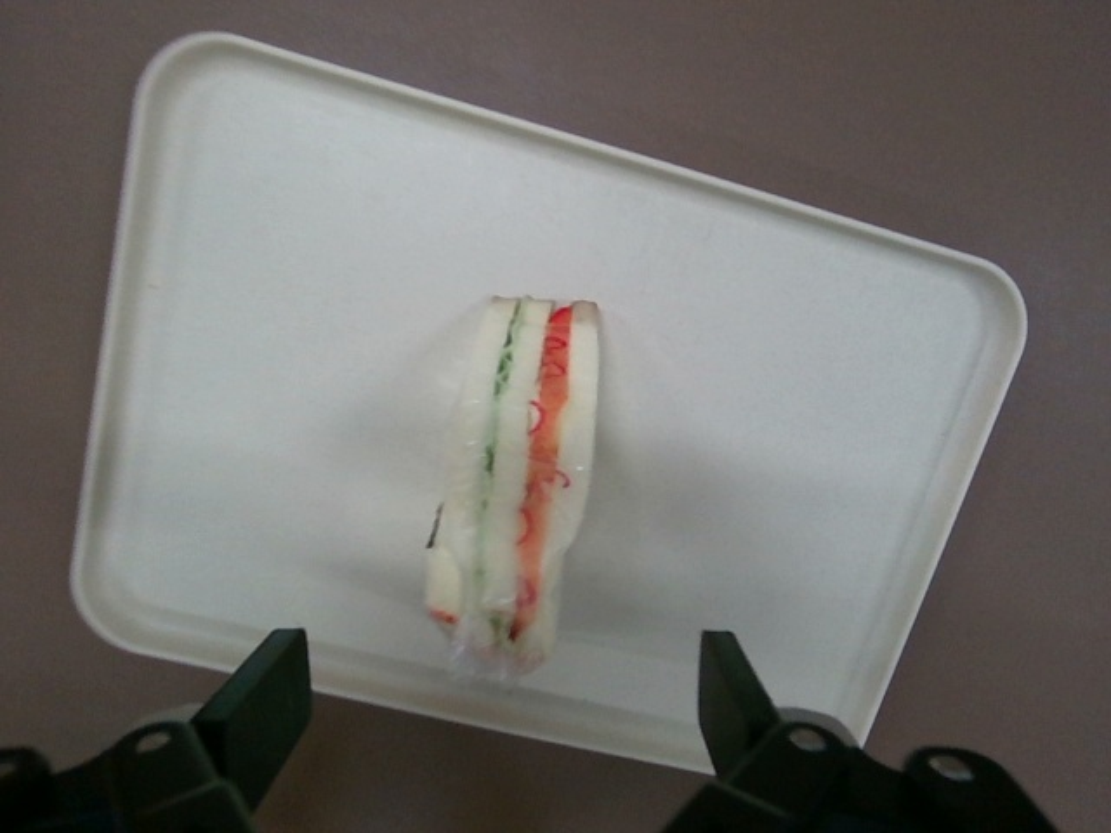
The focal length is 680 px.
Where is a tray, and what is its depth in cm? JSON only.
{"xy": [262, 332], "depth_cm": 28.7}
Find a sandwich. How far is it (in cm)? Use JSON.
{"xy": [518, 486], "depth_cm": 22.9}
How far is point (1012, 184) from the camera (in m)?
0.287
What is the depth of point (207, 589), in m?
0.310
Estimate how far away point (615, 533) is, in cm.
31.2
